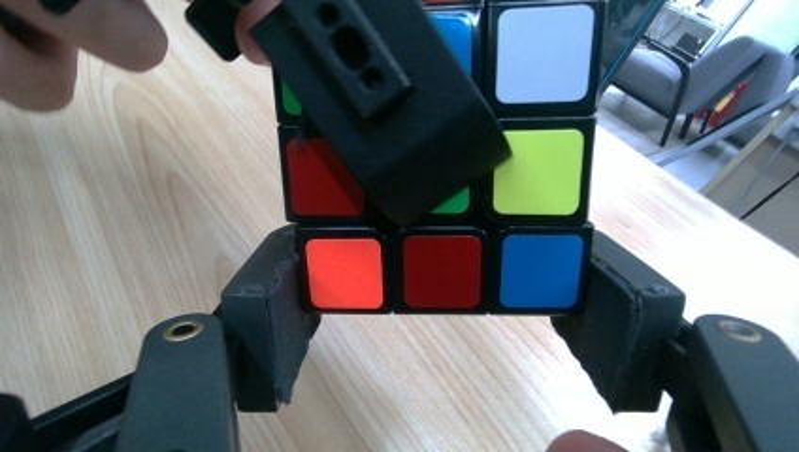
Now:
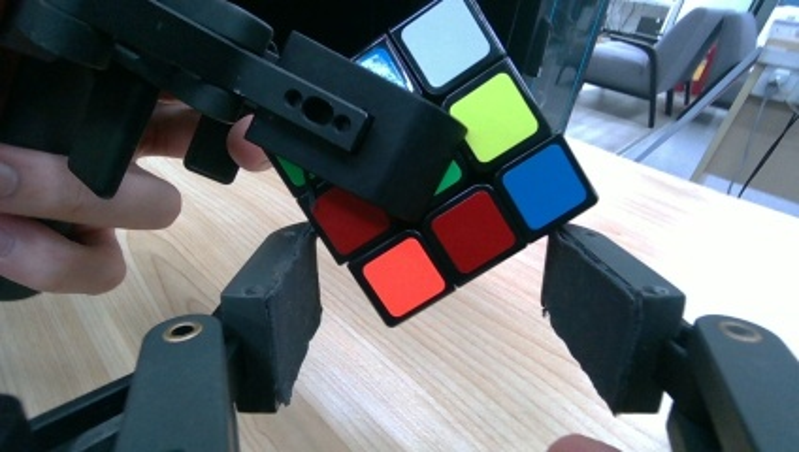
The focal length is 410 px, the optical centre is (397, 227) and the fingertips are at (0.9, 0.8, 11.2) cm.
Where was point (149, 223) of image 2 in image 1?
[125, 58]
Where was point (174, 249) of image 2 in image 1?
[164, 119]
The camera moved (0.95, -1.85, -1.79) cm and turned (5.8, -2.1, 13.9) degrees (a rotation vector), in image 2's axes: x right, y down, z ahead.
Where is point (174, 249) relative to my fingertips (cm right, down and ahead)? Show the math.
Same point in image 1: (164, 119)
Lens distortion: small
Without the rotation = (164, 119) rotated by (-5.8, 2.1, -13.9) degrees = (173, 219)
Shift in y = 219 − 249 = -30 px
Pixels from centre = 219 − 227 = -8 px
Depth = (focal length × move down − pixels from centre × move ahead) ÷ shift = (410 × (-1.85) − (-8) × (-1.79)) ÷ (-30) = (-758.5 − 14.32) ÷ (-30) = -772.82 ÷ (-30) = 25.8 cm
Right of the camera = (x − centre x) × depth ÷ focal length = (174 − 397) × 25.8 ÷ 410 = -14.0 cm
Down from the camera = (y − centre y) × depth ÷ focal length = (249 − 227) × 25.8 ÷ 410 = 1.4 cm
Offset = (right, down, depth) − fingertips = (-14.0, 1.4, 25.8) − (0.9, 0.8, 11.2) = (-14.9, 0.6, 14.6) cm
Between the fingers? no
